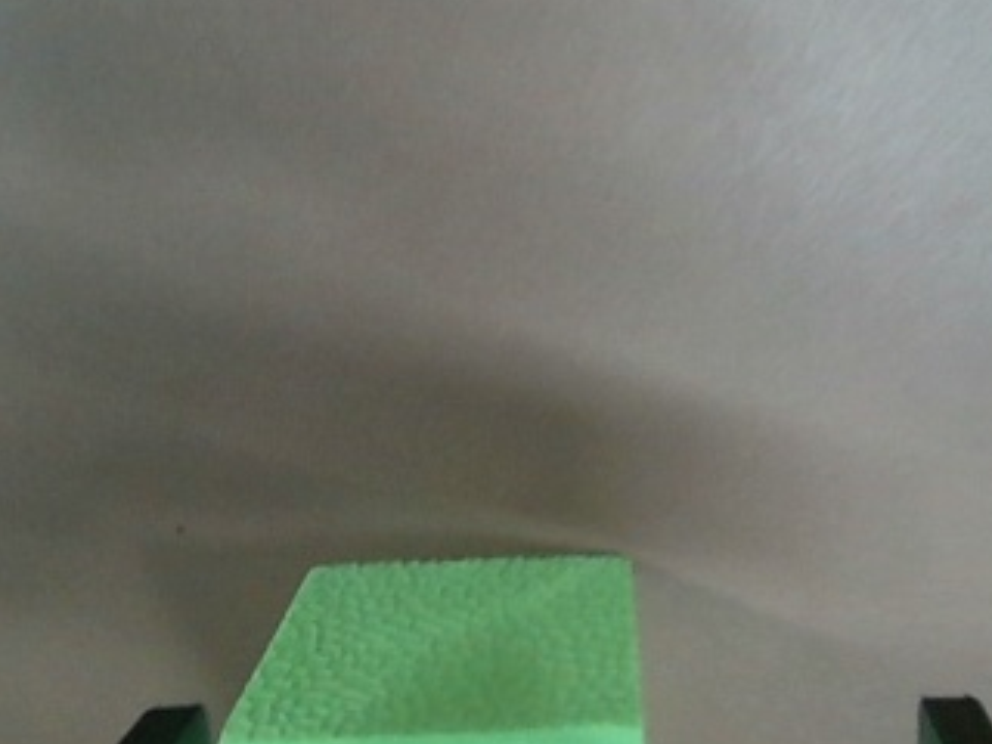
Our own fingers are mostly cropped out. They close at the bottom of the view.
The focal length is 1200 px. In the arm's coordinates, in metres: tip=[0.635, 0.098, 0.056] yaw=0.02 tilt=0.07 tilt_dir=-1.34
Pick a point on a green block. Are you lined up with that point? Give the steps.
Green block: pixel (432, 742)
Where the gripper would land: (571, 708)
Gap right in the image ≈ -0.018 m
Gap up in the image ≈ -0.002 m
Image right, in the arm's axes = (cos(yaw), sin(yaw)) = (cos(0.02), sin(0.02)) = (1.000, 0.020)
Image up, in the arm's axes = (-sin(yaw), cos(yaw)) = (-0.020, 1.000)
Move = gap right · image right + gap up · image up = -0.018 · (1.000, 0.020) + (-0.002) · (-0.020, 1.000) = (-0.018, -0.002) m
New position = tip + move = (0.635, 0.098) + (-0.018, -0.002) = (0.617, 0.096) m
Distance to move = √((-0.018)² + (-0.002)²) = 0.018 m
Lined up (within 0.02 m)? 0.018 < 0.02, so yes
